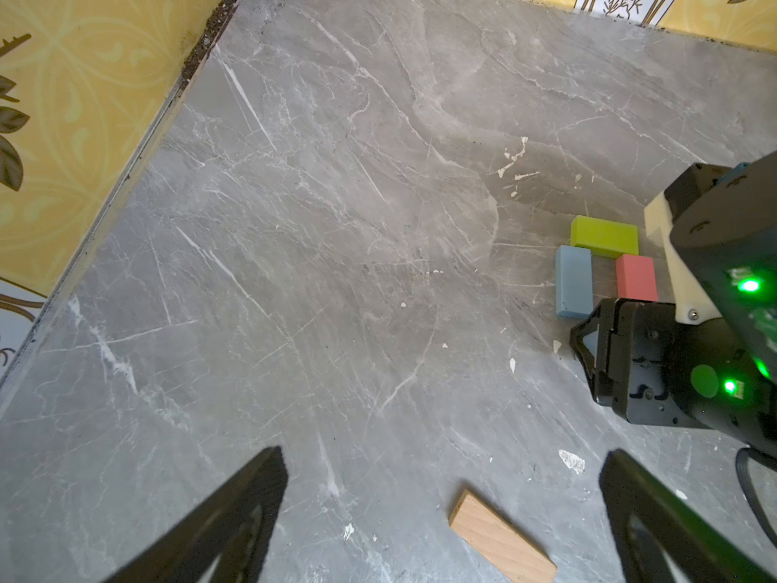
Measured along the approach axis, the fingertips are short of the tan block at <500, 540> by 6.4 centimeters.
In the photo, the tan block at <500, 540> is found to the right of the gripper.
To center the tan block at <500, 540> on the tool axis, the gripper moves 4.4 centimeters to the right and 16.3 centimeters down.
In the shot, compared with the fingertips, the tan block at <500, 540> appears lower.
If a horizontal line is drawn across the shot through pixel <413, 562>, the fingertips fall above it.
